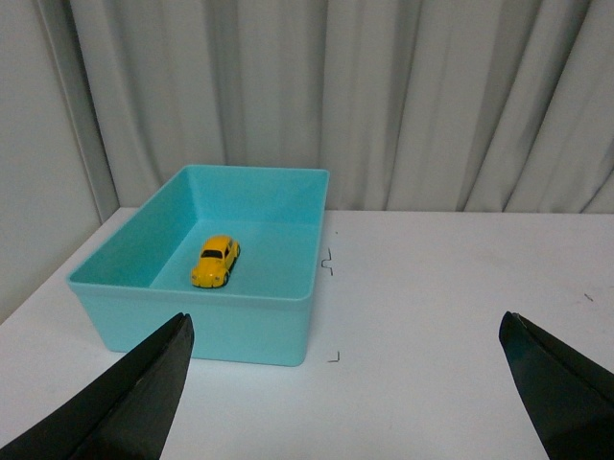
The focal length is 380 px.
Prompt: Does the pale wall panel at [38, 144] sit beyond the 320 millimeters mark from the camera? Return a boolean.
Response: True

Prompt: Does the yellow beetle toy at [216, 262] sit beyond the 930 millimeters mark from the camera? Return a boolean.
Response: False

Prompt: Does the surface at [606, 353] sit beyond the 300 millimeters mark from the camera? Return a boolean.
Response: True

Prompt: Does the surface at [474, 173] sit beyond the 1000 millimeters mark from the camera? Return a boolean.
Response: False

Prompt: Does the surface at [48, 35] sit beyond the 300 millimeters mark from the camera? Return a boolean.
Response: True

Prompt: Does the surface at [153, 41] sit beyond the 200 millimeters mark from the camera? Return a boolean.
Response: True

